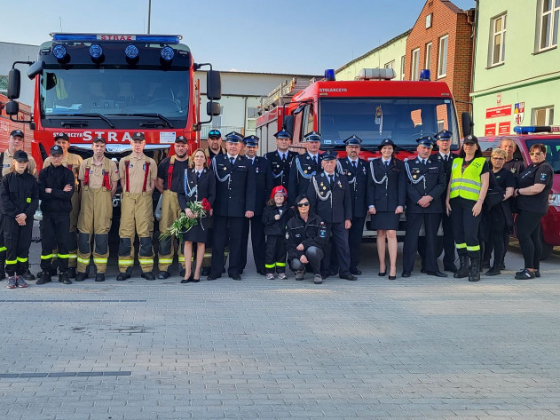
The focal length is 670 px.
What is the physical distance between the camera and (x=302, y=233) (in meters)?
8.61

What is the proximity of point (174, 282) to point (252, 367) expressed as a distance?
11.7ft

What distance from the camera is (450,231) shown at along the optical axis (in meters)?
9.38

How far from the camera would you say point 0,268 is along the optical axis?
26.7 feet

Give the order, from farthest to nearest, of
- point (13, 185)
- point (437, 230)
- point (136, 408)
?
point (437, 230)
point (13, 185)
point (136, 408)

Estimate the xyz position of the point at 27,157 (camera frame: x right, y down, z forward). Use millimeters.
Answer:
(-3075, -640, 7923)

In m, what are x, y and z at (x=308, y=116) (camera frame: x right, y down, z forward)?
(0.42, -1.40, 10.10)

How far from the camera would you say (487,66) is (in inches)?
963

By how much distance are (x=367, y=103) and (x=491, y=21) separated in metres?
16.1

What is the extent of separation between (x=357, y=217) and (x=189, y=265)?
7.67 feet

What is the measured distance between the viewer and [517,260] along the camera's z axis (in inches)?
429

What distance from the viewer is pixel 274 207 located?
865cm

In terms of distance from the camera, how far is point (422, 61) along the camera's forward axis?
95.7 ft

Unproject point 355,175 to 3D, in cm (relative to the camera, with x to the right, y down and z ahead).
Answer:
(99, -46, 897)

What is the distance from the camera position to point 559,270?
9.85m

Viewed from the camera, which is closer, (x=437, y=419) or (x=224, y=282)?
(x=437, y=419)

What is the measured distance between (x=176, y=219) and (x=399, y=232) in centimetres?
309

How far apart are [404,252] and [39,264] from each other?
5.28m

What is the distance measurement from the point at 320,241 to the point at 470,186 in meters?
2.07

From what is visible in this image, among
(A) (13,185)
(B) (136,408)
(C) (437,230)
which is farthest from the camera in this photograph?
(C) (437,230)

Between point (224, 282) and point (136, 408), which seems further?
point (224, 282)

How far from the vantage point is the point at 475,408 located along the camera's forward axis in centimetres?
434

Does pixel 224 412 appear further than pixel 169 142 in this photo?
No
